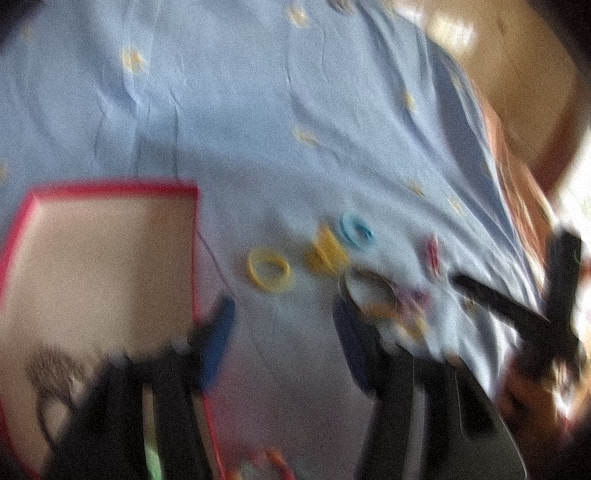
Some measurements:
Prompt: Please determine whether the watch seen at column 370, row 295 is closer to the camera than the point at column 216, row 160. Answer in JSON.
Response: {"estimate": true}

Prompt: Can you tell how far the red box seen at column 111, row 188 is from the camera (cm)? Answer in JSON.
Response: {"estimate_cm": 17.0}

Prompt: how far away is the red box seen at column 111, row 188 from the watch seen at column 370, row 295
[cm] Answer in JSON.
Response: {"estimate_cm": 27.3}

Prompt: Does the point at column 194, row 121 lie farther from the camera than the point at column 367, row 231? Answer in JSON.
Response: {"estimate": true}

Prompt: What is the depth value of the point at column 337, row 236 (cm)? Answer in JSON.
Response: {"estimate_cm": 23.9}

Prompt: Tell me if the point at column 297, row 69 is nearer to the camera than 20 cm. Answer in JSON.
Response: {"estimate": false}

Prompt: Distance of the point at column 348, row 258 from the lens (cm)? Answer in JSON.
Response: {"estimate_cm": 19.7}

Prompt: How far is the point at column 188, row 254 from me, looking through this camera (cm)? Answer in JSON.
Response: {"estimate_cm": 18.1}

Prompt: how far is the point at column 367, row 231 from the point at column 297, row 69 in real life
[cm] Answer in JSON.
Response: {"estimate_cm": 33.9}

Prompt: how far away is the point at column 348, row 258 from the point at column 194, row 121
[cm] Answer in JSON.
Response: {"estimate_cm": 29.7}

